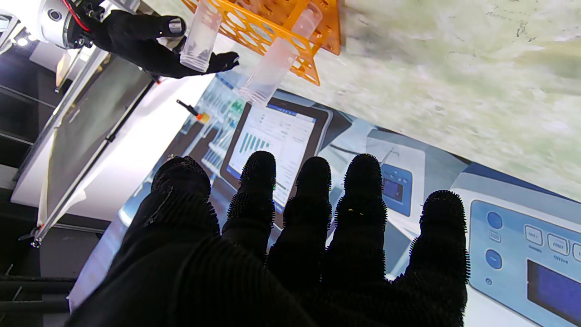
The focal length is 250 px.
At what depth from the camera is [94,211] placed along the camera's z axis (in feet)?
9.770

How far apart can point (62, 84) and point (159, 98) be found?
10.059 feet

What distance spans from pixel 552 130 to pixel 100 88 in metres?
2.257

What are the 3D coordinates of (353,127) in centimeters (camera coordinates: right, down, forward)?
(18.9, -10.0, 71.2)

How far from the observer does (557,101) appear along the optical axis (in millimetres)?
188

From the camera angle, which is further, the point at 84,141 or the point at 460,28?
the point at 84,141

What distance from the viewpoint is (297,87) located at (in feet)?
1.970

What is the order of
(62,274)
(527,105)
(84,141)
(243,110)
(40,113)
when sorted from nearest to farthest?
(527,105), (243,110), (84,141), (62,274), (40,113)

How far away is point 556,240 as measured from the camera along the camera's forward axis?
420mm

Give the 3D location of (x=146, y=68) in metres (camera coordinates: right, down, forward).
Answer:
(-0.183, -0.122, 0.320)

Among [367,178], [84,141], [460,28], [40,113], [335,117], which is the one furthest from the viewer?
[40,113]

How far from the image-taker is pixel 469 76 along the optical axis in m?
0.222

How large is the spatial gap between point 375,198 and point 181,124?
112.7 cm

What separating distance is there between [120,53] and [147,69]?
34 mm

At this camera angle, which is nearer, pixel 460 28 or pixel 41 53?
pixel 460 28

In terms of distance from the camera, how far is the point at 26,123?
3.312 meters

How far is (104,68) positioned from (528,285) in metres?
2.758

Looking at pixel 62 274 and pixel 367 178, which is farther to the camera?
pixel 62 274

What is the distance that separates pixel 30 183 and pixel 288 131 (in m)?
3.452

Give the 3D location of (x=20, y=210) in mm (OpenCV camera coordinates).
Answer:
(-2956, 533, 2687)

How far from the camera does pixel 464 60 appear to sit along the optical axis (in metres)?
0.209

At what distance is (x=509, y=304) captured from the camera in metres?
0.414

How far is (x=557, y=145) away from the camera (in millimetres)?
233
